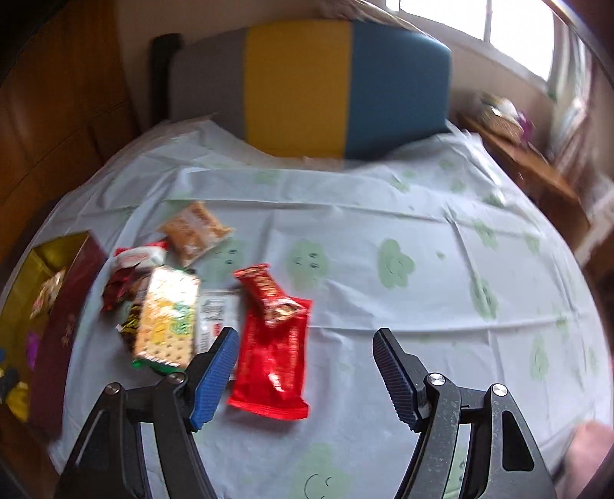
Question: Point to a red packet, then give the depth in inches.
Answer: (273, 360), 7.0 in

